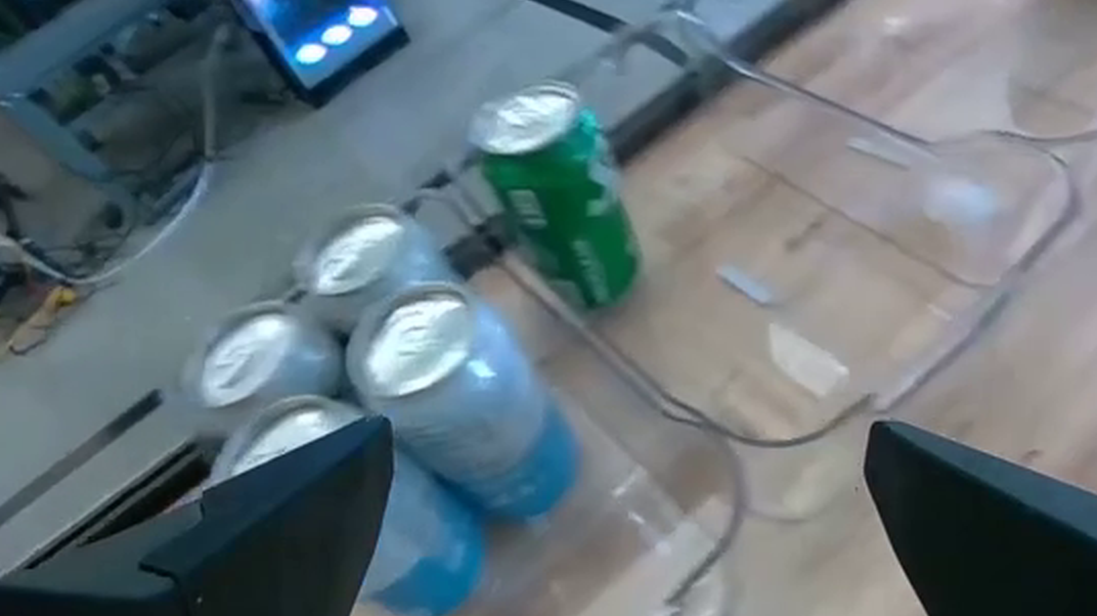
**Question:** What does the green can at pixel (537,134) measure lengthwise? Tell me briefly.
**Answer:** It measures roughly 13.0 cm.

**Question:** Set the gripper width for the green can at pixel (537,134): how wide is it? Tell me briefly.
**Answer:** Close to 6.4 cm.

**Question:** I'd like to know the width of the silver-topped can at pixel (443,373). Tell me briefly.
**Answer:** About 6.1 cm, judging by the image.

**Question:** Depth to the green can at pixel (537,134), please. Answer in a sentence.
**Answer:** The camera is 32.4 cm from the green can at pixel (537,134).

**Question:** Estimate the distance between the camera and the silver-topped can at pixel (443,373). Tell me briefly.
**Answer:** Estimated at 25.3 cm.

